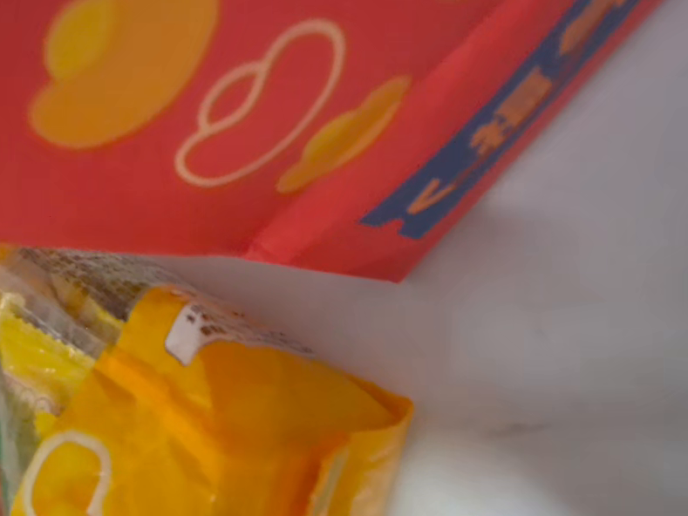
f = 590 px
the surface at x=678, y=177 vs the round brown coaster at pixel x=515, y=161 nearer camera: no round brown coaster in this image
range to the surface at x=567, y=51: 103 millimetres
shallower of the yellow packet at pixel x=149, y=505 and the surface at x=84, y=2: the surface at x=84, y=2
